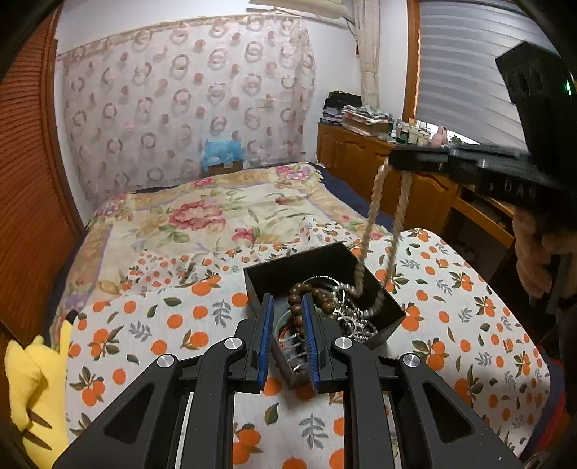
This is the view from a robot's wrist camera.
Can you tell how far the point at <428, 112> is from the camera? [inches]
Roughly 52.9 inches
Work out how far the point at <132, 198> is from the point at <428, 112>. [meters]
Roughly 2.269 meters
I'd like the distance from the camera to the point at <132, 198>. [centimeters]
Roughly 102.9 centimeters
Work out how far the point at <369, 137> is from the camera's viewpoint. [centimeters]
Roughly 151.1 centimeters
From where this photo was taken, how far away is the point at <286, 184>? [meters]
Roughly 1.255 meters
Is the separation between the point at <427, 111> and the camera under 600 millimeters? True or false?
False
